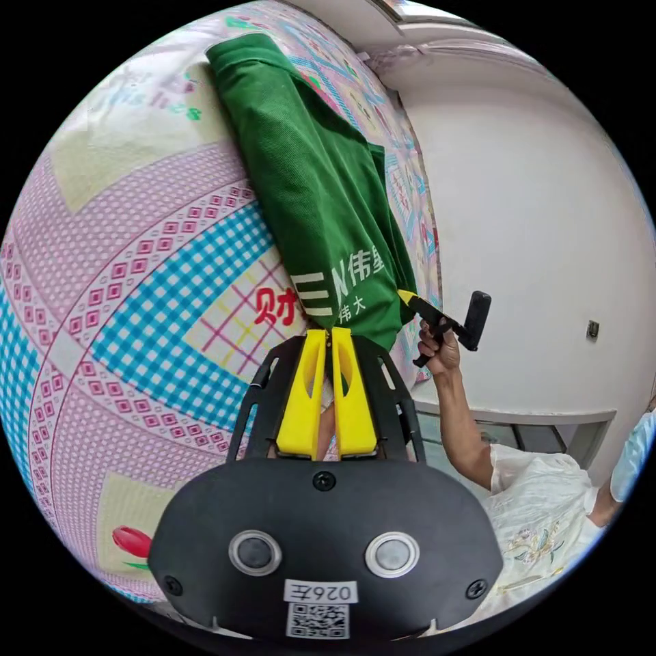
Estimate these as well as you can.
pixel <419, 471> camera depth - 4.7 cm
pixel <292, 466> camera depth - 4.9 cm
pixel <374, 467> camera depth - 4.9 cm
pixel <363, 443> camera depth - 6.4 cm
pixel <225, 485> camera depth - 4.1 cm
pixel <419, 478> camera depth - 4.4 cm
